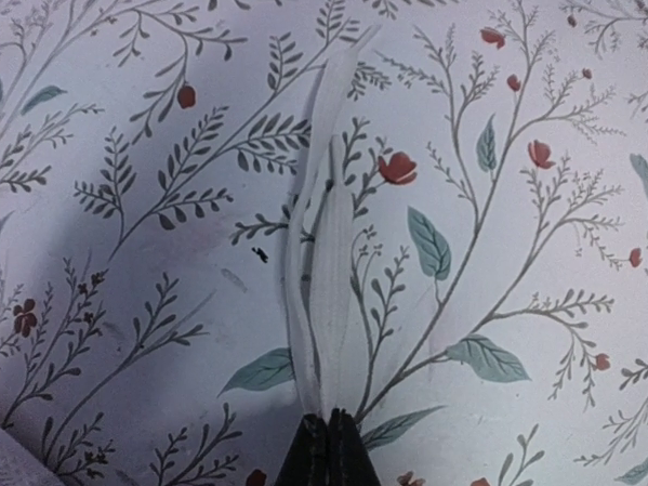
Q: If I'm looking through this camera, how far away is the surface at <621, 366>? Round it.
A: 10 cm
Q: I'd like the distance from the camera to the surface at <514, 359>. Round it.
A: 10 cm
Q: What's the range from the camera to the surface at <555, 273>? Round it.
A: 11 cm
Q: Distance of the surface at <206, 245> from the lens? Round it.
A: 11 cm
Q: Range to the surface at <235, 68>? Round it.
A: 12 cm
